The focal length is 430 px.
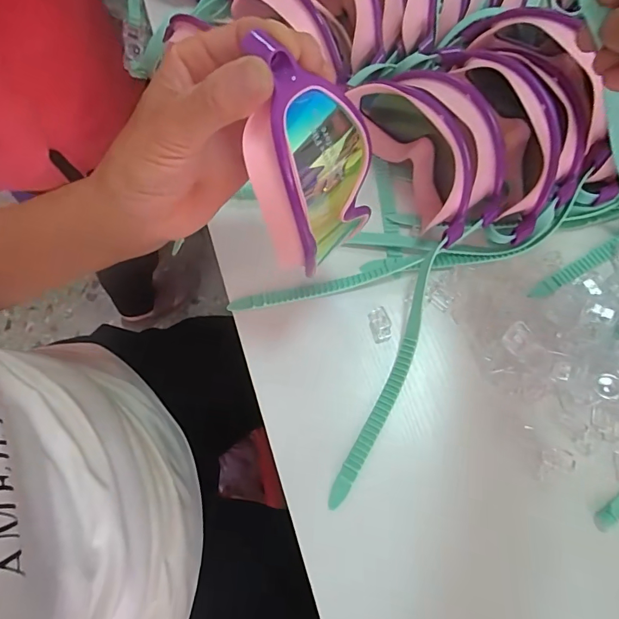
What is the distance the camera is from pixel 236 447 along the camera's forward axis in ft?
1.919

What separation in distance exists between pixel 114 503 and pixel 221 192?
0.759 ft

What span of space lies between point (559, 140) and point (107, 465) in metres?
0.397

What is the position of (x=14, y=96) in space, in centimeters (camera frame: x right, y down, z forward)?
(-29.5, -21.3, 43.2)

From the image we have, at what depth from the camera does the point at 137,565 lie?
322mm

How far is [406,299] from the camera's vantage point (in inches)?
12.82

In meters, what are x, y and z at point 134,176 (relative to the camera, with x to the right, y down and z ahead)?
(-0.090, -0.068, 0.222)

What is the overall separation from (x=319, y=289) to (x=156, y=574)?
26.1cm

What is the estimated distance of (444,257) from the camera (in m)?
0.337

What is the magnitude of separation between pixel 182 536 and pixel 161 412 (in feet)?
0.383

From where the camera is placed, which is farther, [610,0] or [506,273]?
[506,273]

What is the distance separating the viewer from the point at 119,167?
8.79 inches

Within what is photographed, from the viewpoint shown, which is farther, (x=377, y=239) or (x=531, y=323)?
(x=377, y=239)

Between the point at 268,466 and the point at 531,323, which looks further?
the point at 268,466

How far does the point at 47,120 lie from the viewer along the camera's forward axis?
0.465 meters

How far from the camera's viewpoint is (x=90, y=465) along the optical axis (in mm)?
307

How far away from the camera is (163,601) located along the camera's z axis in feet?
1.152

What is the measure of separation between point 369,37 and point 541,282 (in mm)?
244

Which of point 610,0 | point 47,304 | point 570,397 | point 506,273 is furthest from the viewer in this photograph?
point 47,304

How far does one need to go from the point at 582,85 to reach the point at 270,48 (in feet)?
0.826

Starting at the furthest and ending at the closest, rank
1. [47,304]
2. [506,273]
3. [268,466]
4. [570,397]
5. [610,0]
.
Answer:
[47,304], [268,466], [506,273], [570,397], [610,0]

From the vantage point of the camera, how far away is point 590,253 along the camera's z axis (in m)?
0.334

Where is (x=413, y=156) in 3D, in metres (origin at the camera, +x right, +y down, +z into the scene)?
(0.084, -0.123, 0.348)
